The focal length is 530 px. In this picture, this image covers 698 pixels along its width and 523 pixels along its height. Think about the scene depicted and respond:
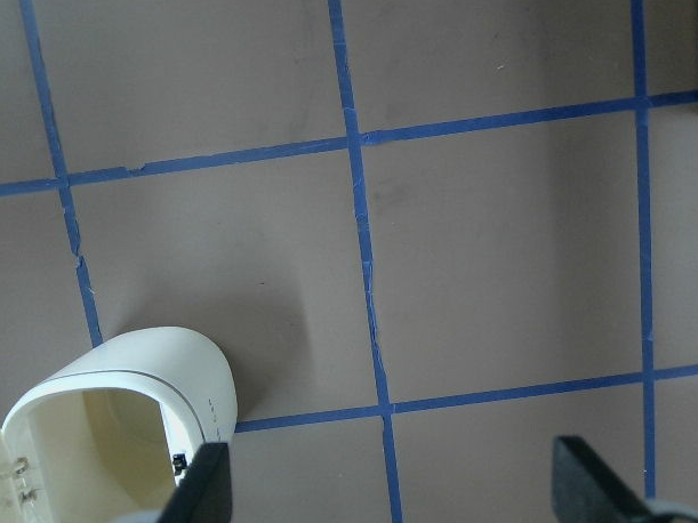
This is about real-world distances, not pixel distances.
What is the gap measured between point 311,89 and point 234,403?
0.27 meters

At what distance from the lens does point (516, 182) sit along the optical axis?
1.438 feet

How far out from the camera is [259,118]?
16.84 inches

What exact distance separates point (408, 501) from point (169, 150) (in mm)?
381

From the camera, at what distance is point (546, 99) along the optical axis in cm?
42.5

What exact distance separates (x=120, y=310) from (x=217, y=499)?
0.37 metres

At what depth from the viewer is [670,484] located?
1.617 feet

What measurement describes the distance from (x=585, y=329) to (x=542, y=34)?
0.823ft

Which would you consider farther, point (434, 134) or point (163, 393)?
point (434, 134)

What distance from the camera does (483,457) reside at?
0.49 meters

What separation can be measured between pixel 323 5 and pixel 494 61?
14.2cm

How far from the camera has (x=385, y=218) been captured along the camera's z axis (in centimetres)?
44.4

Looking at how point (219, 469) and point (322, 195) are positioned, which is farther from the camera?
point (322, 195)

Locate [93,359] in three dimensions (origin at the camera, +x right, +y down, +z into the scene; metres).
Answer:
(-0.182, 0.069, 0.376)

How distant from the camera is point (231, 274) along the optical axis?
454 mm

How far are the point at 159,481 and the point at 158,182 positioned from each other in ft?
0.82

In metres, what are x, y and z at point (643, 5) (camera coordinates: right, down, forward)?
(0.233, -0.203, 0.411)

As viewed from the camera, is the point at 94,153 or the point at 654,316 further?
the point at 654,316

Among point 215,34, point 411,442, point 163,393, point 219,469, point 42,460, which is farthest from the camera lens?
point 411,442

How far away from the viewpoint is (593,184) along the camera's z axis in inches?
17.26

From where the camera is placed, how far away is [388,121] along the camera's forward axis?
0.43 metres

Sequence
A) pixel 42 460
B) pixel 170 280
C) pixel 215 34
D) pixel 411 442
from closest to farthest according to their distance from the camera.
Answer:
pixel 42 460 < pixel 215 34 < pixel 170 280 < pixel 411 442

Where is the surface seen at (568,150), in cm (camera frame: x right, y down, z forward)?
(18.1, -9.2, 43.3)
